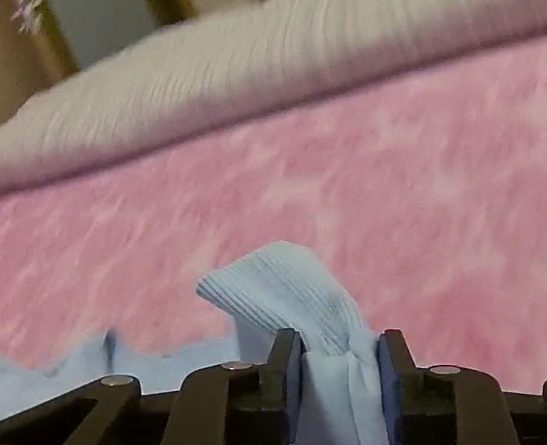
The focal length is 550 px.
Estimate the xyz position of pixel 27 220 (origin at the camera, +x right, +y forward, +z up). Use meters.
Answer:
(-0.468, 0.981, 0.003)

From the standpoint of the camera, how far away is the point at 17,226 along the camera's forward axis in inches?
38.86

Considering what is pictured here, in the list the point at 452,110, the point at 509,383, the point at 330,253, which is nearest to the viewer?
the point at 509,383

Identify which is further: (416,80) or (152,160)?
(152,160)

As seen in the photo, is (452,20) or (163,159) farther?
(163,159)

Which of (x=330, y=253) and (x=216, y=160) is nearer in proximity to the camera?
(x=330, y=253)

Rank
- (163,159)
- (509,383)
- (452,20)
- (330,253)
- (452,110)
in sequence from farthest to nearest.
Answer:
(163,159)
(452,20)
(452,110)
(330,253)
(509,383)

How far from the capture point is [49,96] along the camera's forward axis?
1.319m

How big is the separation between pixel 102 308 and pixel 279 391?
48.4cm

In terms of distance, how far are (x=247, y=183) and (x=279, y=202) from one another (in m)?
0.091

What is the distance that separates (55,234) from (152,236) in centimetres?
26.7

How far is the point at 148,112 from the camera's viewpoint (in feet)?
3.143

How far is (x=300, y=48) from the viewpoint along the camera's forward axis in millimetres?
827

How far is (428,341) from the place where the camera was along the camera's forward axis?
318 mm

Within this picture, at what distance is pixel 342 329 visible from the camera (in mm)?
133

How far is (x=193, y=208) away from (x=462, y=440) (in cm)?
61.2

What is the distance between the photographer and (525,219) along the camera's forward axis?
37.8 cm

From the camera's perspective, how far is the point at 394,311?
36.0cm

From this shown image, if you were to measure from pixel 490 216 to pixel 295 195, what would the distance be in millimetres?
230

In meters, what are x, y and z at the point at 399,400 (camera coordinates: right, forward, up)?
(0.023, 0.097, -0.033)

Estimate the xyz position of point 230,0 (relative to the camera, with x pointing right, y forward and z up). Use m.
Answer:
(-0.191, 2.138, 0.898)

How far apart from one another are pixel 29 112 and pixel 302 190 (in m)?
0.988

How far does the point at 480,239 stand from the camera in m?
0.383
